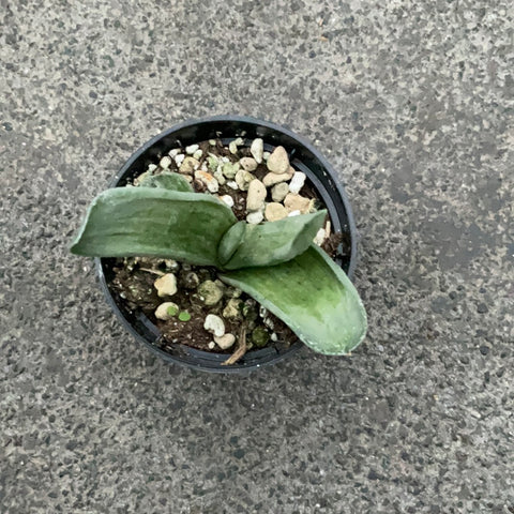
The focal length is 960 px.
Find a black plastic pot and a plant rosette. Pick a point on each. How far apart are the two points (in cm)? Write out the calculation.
Black plastic pot: pixel (228, 133), depth ≈ 34.5 cm
Plant rosette: pixel (227, 252), depth ≈ 30.0 cm
Offset across the image ≈ 4.3 cm
Depth offset = 34.5 - 30.0 = 4.5 cm
Straight-line distance = √(offset across the image² + depth offset²) = √(4.3² + 4.5²) = 6.2 cm
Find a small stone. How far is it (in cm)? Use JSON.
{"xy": [256, 195], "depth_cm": 33.9}
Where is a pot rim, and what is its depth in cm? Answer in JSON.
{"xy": [212, 357], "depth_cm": 34.4}
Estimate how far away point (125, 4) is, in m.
0.398
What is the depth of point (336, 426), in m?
0.387
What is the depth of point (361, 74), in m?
0.398
